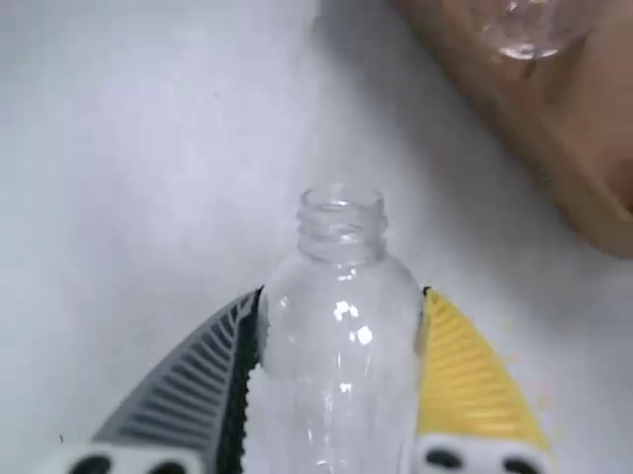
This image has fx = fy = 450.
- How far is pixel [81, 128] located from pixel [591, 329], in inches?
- Roughly 9.3 in
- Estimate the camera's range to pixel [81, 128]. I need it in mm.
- Roughly 214 mm
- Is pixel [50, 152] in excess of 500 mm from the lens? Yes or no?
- No
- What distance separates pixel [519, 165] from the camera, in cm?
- Roughly 16.8 cm
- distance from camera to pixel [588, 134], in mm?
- Roughly 165 mm
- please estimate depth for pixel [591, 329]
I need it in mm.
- Roughly 168 mm
